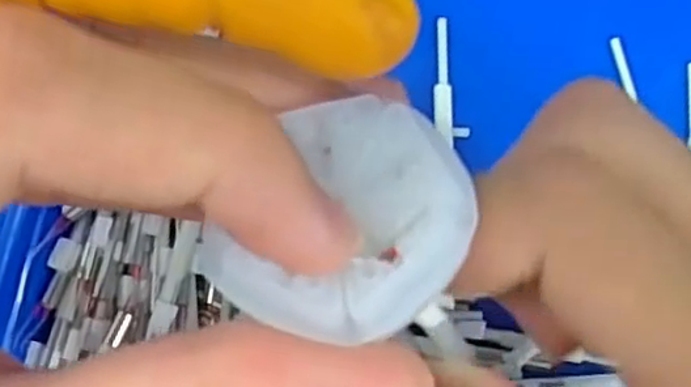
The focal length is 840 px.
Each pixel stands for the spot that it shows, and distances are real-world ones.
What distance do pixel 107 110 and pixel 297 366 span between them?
41 mm

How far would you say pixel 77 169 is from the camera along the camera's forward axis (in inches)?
3.40

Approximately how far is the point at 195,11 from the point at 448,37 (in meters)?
0.152

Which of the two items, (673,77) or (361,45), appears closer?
(361,45)

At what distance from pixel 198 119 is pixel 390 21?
0.027 m

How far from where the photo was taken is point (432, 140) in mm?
119

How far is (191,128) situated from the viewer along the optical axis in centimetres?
9.1

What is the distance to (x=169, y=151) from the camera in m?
0.090

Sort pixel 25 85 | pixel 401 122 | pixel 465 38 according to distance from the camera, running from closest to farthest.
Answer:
pixel 25 85
pixel 401 122
pixel 465 38

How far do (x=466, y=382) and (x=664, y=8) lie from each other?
0.556ft

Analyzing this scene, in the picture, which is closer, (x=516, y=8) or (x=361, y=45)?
(x=361, y=45)

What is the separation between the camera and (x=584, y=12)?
243 mm

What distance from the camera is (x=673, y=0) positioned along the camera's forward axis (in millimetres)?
247

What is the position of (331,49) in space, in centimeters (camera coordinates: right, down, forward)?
(-0.2, -1.7, 10.1)

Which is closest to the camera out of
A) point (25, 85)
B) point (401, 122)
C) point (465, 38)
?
point (25, 85)

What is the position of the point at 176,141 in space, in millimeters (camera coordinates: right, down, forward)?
(-18, -6, 90)

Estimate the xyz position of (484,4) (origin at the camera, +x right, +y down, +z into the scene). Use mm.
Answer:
(40, -54, 241)

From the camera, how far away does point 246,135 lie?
94 mm

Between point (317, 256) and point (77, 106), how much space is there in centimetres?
3.4

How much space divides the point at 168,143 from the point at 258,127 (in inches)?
0.42

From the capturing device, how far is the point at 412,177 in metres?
0.116

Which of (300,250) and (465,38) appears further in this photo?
(465,38)

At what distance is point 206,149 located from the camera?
3.60 inches
